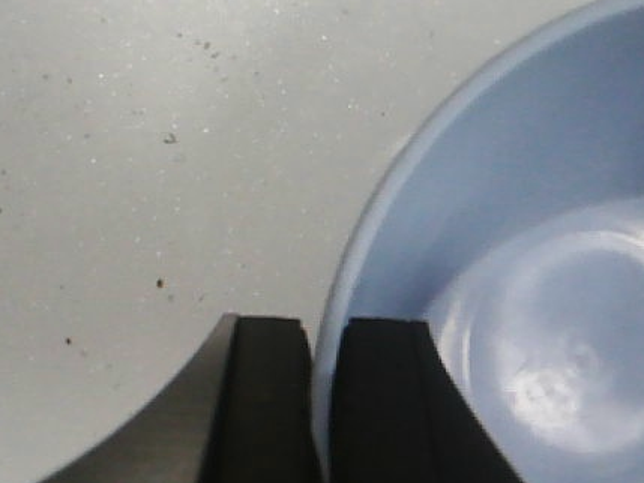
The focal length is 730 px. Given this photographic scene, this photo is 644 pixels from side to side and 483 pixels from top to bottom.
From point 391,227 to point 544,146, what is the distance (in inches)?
1.45

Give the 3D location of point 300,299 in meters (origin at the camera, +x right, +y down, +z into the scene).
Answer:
(-0.005, 0.014, 0.173)

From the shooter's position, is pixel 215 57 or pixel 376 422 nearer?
pixel 376 422

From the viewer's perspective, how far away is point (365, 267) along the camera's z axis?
128 mm

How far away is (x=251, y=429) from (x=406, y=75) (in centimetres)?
10.6

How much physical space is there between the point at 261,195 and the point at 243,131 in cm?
1.6

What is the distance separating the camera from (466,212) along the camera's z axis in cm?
14.8

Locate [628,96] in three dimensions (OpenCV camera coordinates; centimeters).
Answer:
(5.7, -2.7, 13.7)

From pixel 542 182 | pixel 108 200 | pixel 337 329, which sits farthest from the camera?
pixel 108 200

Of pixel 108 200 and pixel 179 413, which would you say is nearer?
pixel 179 413

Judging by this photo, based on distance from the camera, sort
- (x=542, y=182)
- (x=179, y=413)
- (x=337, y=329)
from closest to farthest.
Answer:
(x=179, y=413), (x=337, y=329), (x=542, y=182)

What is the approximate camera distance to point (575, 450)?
166 mm

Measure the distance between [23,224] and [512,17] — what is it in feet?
0.41

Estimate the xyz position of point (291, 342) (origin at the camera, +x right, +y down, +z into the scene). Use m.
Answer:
(-0.004, 0.015, 0.108)

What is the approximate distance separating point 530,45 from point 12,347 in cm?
13.1

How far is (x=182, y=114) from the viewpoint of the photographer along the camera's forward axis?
17.1 centimetres

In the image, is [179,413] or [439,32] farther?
[439,32]

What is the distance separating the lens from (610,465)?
0.17 meters

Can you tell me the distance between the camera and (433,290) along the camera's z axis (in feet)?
0.52

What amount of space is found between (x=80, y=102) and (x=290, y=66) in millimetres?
50

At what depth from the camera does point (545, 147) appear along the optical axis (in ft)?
0.47

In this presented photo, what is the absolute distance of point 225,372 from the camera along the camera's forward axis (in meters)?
0.10

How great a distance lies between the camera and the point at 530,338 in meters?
0.17
